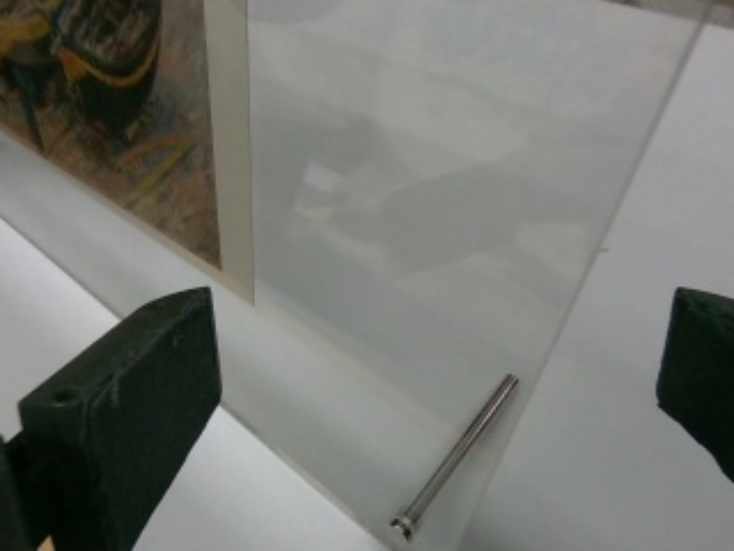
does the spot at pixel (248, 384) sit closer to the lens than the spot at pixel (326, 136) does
Yes
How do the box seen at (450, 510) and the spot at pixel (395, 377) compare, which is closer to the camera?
Not in this picture
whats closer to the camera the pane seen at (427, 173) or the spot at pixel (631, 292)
spot at pixel (631, 292)
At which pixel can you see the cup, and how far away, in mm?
Can't see any cup
